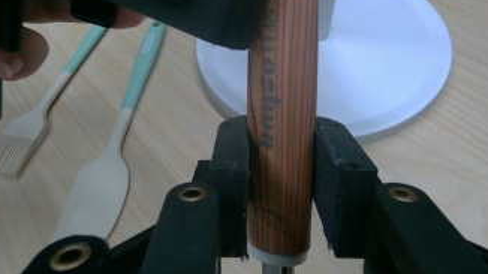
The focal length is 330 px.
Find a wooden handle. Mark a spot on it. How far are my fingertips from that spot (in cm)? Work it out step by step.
Where the fingertips would meet: at (276, 147), depth ≈ 11.2 cm
Wooden handle: at (283, 50), depth ≈ 8.0 cm
Ahead = object depth − fingertip depth = 8.0 − 11.2 = -3.2 cm
Right of the fingertips ≈ -0.1 cm
Down from the fingertips ≈ -2.6 cm
Distance = √(ahead² + right² + down²) = √((-3.2)² + (-0.1)² + (-2.6)²) = 4.1 cm
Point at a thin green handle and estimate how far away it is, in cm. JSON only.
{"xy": [151, 44], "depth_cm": 29.0}
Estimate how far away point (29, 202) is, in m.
0.23
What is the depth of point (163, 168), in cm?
23.1
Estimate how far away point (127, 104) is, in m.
0.26
